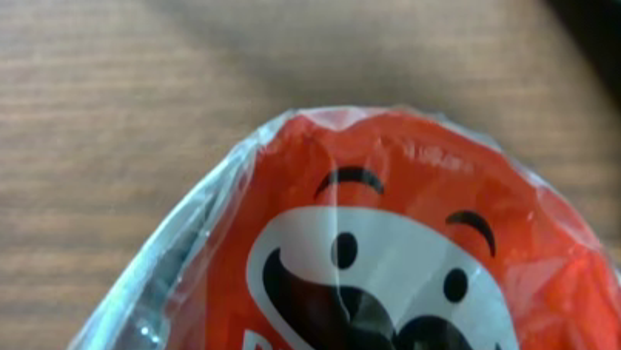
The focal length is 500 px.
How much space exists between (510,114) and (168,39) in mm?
131

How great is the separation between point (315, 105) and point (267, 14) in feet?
0.151

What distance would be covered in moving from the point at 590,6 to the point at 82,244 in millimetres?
213

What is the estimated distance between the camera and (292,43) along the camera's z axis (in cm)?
19.2

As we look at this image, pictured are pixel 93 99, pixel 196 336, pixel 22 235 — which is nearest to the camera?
pixel 196 336

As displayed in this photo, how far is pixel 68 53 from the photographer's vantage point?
191 millimetres

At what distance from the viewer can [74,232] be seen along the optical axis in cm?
16.1

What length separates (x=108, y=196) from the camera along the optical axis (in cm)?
16.6

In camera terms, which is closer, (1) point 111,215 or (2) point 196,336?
(2) point 196,336

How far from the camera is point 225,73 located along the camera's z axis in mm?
186

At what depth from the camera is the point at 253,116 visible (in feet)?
0.585

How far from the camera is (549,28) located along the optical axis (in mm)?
195

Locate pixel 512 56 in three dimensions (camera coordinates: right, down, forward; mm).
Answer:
(79, -46, 189)

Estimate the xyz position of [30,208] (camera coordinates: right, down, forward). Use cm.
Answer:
(-8.8, 1.1, 16.5)

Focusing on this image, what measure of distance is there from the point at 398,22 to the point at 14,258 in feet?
0.510

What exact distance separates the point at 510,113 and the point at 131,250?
0.451 ft

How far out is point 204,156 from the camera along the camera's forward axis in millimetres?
172

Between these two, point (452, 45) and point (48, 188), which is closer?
point (48, 188)

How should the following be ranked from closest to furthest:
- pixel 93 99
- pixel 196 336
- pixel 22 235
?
pixel 196 336
pixel 22 235
pixel 93 99

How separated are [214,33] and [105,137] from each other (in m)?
0.056

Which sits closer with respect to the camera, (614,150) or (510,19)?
(614,150)

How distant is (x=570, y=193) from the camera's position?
6.45 inches

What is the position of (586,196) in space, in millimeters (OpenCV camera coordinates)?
(95, 7, 163)
